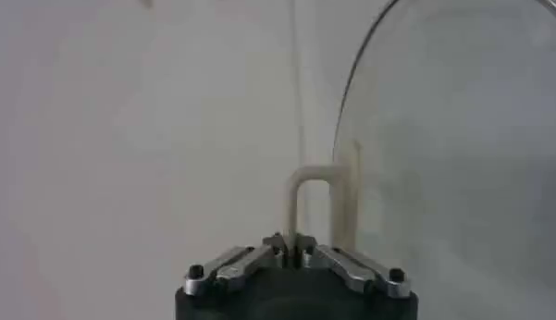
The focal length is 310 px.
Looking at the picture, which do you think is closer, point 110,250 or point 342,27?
point 342,27

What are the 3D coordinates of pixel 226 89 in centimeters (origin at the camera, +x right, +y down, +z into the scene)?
(-9.3, -12.7, 54.6)

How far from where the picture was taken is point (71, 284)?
0.539 metres

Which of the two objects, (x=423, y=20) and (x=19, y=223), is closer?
(x=423, y=20)

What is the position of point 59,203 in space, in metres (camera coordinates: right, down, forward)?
(-0.384, 0.076, 0.525)

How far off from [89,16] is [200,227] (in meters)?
0.409

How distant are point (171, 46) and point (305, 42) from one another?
233 mm

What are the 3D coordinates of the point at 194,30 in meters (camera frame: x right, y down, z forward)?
(-0.145, -0.226, 0.529)

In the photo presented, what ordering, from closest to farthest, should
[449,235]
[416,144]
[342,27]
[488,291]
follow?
[488,291] < [449,235] < [416,144] < [342,27]

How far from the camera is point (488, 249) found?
0.172 m

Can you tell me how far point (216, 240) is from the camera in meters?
0.567

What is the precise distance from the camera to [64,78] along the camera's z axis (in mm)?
507

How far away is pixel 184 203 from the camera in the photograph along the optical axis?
1.816 feet

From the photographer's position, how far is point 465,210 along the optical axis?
0.606 ft

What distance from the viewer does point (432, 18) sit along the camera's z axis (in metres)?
0.188

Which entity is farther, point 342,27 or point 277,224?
point 277,224

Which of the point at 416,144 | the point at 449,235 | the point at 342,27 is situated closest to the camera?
the point at 449,235

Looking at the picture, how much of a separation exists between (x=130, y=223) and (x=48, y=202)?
0.143 m

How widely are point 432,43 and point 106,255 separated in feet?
1.940

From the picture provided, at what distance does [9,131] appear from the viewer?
0.504 m

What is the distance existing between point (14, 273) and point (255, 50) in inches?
22.89

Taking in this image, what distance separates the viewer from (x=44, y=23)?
49.4 centimetres

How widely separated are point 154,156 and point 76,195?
151 millimetres
